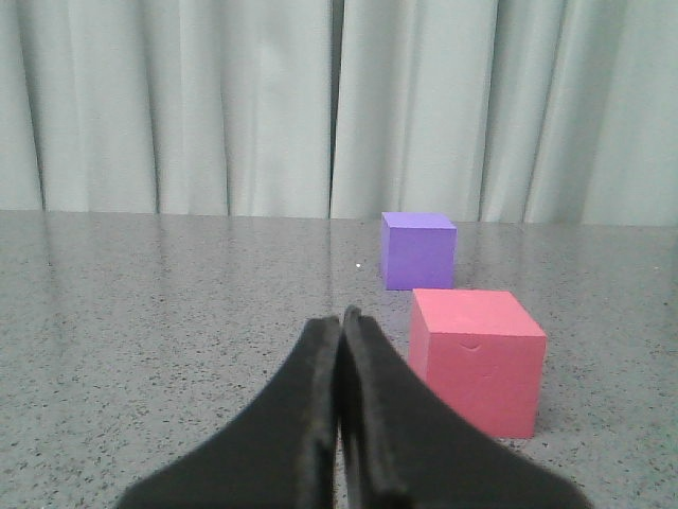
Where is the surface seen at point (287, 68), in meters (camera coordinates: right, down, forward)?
(-0.069, -0.215, 0.690)

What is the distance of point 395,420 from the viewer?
0.07 meters

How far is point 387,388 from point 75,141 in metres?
0.74

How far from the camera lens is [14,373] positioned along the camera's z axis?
1.101ft

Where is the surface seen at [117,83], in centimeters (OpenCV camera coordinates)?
(-29.1, -19.3, 68.3)

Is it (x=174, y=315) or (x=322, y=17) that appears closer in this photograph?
(x=174, y=315)

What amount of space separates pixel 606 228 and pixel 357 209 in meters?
0.35

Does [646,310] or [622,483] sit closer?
[622,483]

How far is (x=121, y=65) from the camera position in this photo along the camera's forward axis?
67.7 centimetres

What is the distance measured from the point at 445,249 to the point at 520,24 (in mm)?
371

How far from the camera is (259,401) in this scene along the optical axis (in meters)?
0.08

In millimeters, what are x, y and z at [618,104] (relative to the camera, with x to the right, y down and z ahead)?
(376, -171, 708)

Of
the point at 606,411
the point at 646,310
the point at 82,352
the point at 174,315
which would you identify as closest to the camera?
the point at 606,411

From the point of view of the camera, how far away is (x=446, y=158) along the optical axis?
0.71 meters

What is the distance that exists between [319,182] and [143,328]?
1.232 ft

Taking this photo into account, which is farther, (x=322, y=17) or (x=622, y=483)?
(x=322, y=17)

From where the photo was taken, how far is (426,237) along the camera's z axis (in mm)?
469

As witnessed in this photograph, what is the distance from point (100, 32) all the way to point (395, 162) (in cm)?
42.1

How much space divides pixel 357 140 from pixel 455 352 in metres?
0.48

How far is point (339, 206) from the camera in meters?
0.73

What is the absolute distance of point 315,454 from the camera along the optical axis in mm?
68

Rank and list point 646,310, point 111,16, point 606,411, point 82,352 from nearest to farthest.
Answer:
point 606,411 → point 82,352 → point 646,310 → point 111,16

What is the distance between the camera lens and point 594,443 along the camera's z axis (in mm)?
280
